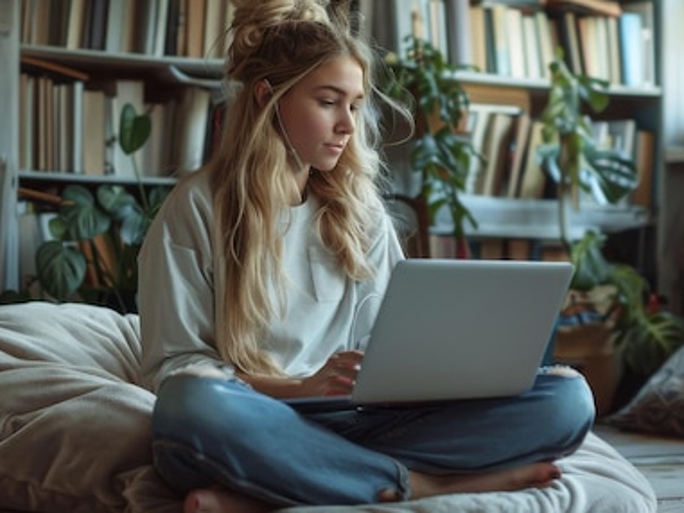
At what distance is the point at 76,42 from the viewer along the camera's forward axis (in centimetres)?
451

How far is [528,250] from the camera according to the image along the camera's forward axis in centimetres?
491

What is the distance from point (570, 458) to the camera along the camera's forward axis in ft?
9.51

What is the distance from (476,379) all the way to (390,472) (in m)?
0.20

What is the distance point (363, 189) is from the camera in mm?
3025

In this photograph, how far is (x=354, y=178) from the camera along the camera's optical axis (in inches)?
118

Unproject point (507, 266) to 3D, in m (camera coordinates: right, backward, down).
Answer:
(0.24, -2.39, 0.01)

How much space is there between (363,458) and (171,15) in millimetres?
2337

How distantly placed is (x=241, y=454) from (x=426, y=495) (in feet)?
1.17

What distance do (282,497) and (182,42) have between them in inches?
93.1

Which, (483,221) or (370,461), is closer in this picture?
(370,461)

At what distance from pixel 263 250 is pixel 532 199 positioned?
2159 mm

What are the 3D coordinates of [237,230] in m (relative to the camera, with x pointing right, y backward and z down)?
(-0.18, -2.82, -0.05)

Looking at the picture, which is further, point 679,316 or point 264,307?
point 679,316

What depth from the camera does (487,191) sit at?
485 centimetres

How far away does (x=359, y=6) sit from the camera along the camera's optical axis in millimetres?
4704

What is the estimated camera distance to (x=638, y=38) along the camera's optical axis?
16.5ft

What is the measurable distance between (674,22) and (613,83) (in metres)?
0.27

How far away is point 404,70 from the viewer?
456 cm

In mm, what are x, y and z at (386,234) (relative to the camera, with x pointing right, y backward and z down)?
(85, -3076, -43)

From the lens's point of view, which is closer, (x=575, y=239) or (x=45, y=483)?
(x=45, y=483)
